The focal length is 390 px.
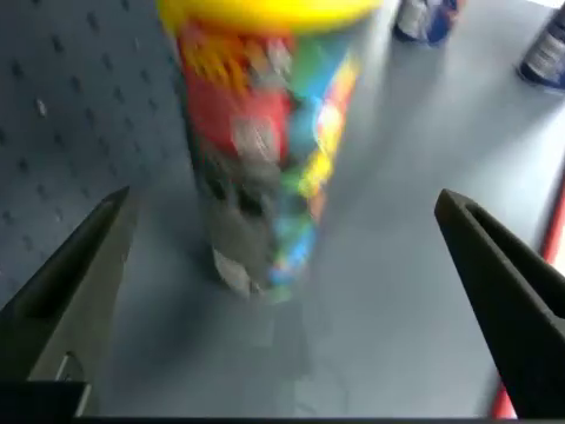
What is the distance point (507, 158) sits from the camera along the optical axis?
0.35 meters

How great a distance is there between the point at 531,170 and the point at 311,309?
23.4cm

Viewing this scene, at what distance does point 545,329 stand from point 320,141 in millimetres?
100

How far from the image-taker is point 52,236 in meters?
0.27

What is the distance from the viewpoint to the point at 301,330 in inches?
10.07

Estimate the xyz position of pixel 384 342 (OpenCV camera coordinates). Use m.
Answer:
(0.066, 0.084, 0.253)

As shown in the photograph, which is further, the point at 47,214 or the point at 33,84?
the point at 47,214

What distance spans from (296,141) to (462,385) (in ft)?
0.62

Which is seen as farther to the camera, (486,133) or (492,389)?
(486,133)

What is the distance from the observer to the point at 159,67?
27.6 cm

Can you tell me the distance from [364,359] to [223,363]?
0.09m

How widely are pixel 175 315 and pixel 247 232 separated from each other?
0.10 m

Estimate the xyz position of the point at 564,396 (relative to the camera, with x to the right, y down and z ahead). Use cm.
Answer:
(5.4, 3.5, 7.6)

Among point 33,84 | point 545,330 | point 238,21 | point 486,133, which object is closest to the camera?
point 545,330

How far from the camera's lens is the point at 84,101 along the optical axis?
23.8 cm

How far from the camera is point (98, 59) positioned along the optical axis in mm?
232

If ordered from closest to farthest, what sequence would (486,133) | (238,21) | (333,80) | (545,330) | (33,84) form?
(545,330)
(238,21)
(333,80)
(33,84)
(486,133)

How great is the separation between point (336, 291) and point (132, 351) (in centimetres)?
14.1

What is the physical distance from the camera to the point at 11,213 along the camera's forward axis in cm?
23.1

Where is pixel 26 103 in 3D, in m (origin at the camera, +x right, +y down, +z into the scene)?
(-0.142, -0.060, 0.207)

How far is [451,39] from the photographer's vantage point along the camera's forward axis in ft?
1.52

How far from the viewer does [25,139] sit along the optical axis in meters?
0.22

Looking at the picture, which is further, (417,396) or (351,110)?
(351,110)
